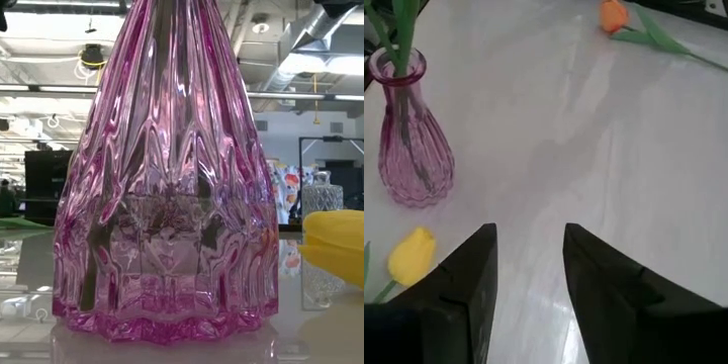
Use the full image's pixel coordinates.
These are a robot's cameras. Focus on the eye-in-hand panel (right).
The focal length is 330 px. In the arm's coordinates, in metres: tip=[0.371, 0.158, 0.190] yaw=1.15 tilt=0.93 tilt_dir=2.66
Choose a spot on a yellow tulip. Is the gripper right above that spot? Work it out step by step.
Yellow tulip: pixel (412, 256)
Where the gripper would land: (492, 330)
Offset right in the image ≈ -0.068 m
Offset up in the image ≈ 0.049 m
Image right, in the arm's axes = (cos(yaw), sin(yaw)) = (cos(1.15), sin(1.15)) = (0.408, 0.913)
Image up, in the arm's axes = (-sin(yaw), cos(yaw)) = (-0.913, 0.408)
Move = offset right × image right + offset up × image up = -0.068 × (0.408, 0.913) + 0.049 × (-0.913, 0.408) = (-0.072, -0.042) m
New position = tip + move = (0.371, 0.158) + (-0.072, -0.042) = (0.299, 0.116) m
Length of the move = √((-0.072)² + (-0.042)²) = 0.083 m
Lined up (within 0.02 m)? 0.083 ≥ 0.02, so no
